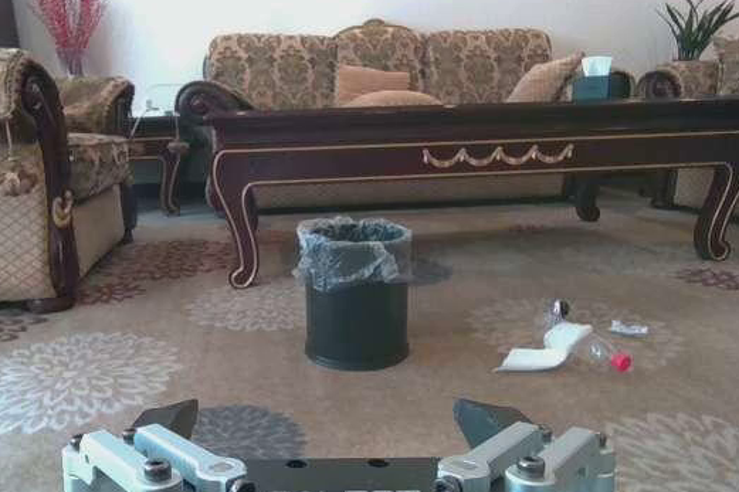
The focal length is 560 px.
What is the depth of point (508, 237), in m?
2.217
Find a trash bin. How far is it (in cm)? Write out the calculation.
Pixel: (355, 261)
Opposite edges: (307, 293), (406, 293)
Span in the image = 406 - 307 = 99 px
Actual span ~ 19.9 cm
Depth = focal length * actual span / span in the image = 560 * 19.9 / 99 = 112.6 cm
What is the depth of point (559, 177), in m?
2.895
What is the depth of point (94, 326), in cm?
142.2
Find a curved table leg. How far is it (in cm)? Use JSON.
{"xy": [717, 226], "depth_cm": 176.6}
